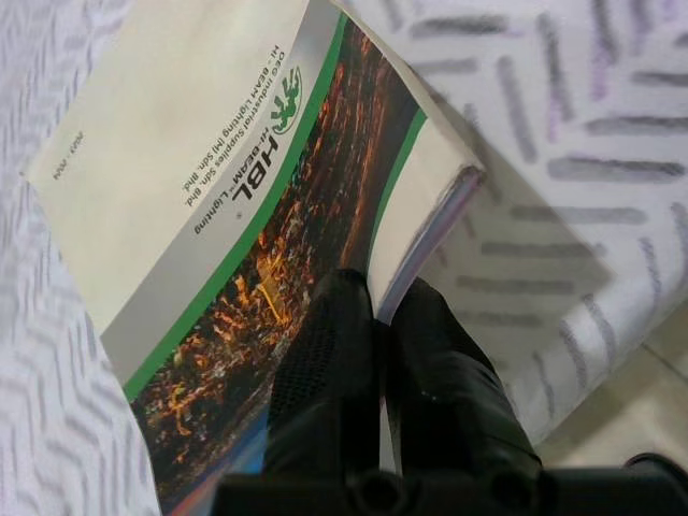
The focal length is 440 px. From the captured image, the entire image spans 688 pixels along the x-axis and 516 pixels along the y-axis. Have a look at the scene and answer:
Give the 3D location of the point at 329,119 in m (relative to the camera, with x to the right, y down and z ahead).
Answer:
(-0.004, -0.042, 0.135)

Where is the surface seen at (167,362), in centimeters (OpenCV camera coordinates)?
(-7.2, 4.4, 17.7)

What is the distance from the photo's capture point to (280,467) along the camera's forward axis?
0.205 ft

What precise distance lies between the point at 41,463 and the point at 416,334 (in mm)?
255

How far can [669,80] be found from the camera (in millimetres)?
117

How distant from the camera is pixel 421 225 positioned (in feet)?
0.24

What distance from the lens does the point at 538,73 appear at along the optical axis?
130mm

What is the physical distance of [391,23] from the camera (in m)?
0.15

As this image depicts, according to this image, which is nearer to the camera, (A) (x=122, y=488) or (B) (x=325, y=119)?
(B) (x=325, y=119)

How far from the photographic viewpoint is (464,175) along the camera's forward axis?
0.234 feet

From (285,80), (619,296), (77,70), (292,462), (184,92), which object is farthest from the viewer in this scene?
(77,70)

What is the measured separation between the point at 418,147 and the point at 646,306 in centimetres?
8.4

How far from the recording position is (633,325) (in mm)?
121

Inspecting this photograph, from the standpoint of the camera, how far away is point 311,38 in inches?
5.74

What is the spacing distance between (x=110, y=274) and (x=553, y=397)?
0.19m

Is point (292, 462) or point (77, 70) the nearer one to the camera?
point (292, 462)

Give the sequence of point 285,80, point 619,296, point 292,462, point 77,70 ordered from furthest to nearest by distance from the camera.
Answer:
1. point 77,70
2. point 285,80
3. point 619,296
4. point 292,462

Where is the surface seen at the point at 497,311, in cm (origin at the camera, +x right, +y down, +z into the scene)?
(4.5, 1.7, 12.7)

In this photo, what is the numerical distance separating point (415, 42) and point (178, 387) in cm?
15.4

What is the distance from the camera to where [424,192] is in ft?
0.25

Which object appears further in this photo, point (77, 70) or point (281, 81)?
point (77, 70)

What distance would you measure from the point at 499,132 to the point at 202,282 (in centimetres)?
11.6
